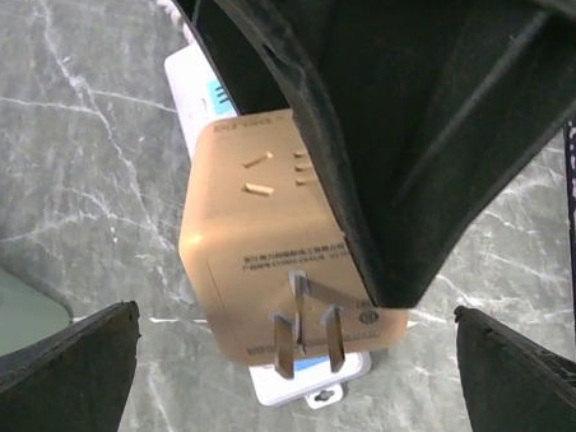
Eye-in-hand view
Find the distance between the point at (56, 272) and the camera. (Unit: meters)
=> 0.499
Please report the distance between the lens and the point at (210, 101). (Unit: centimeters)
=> 45.3
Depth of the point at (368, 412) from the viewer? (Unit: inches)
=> 14.5
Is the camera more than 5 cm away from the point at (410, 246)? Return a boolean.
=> true
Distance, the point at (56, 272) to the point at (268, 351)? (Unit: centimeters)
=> 39.6
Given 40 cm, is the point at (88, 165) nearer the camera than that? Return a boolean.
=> false
